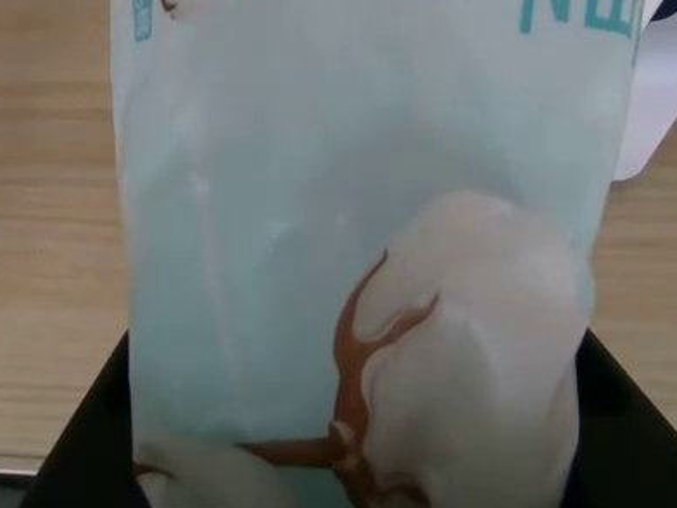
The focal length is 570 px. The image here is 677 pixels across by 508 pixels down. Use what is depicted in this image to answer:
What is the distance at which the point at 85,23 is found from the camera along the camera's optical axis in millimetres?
229

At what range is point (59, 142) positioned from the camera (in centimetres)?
21.0

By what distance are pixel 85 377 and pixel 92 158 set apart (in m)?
0.081

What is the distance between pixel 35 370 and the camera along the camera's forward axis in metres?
0.179

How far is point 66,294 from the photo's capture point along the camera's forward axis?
18.8 cm

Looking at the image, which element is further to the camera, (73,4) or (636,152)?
(73,4)

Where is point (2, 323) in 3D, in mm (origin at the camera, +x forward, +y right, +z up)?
(185, -114, -24)

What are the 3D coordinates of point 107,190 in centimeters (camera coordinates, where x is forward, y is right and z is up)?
(20.2, -8.3, 2.3)

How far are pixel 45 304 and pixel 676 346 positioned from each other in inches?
7.91

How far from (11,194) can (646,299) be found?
220 mm

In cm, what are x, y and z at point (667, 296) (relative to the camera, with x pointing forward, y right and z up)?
(18.0, 10.1, -1.3)

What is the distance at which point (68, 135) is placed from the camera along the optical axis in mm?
211

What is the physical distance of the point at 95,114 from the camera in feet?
0.700

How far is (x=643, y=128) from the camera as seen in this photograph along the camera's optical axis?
0.553ft

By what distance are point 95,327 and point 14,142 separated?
8.4cm

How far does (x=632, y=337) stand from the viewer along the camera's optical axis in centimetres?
17.6

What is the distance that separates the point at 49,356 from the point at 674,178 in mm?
214

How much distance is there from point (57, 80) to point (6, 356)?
0.110 metres

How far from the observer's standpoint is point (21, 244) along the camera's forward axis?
196mm
